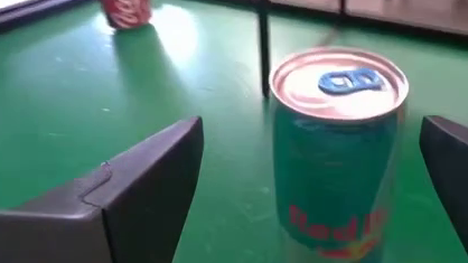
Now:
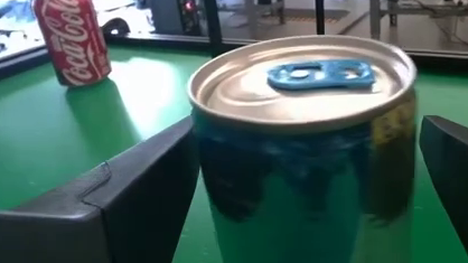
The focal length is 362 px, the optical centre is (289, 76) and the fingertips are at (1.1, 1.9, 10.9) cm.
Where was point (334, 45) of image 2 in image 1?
[357, 55]
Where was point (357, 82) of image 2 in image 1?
[372, 85]
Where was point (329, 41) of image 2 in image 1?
[354, 52]
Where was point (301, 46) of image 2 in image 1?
[336, 54]
